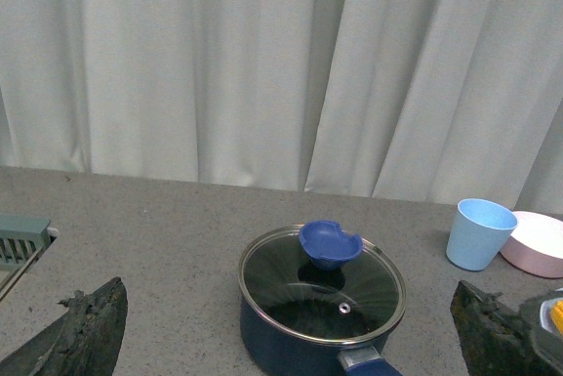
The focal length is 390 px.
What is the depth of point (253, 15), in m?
0.57
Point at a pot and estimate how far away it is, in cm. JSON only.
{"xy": [321, 337], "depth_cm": 33.0}
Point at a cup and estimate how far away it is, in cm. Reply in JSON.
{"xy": [483, 225], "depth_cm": 51.3}
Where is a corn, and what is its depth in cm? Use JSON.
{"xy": [557, 310], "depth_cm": 45.0}
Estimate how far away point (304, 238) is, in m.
0.38
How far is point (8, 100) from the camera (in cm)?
66.0
